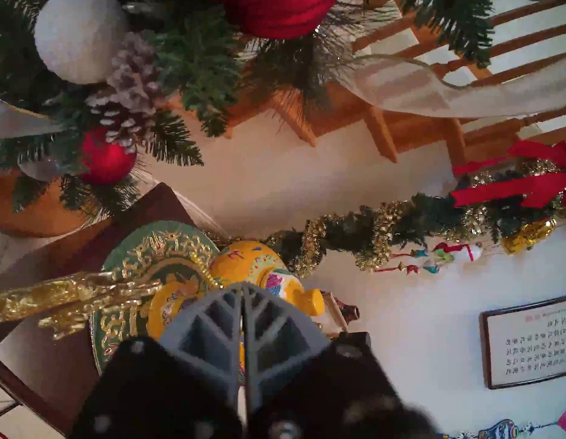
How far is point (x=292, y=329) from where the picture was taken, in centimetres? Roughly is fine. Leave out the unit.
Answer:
8
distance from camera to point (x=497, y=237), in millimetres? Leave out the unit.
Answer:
852
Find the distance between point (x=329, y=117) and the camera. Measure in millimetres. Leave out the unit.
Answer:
853
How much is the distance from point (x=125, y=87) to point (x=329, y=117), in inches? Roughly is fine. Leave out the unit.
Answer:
30
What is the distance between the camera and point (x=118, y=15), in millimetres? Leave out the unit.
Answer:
167
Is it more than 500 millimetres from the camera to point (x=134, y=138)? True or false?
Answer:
False
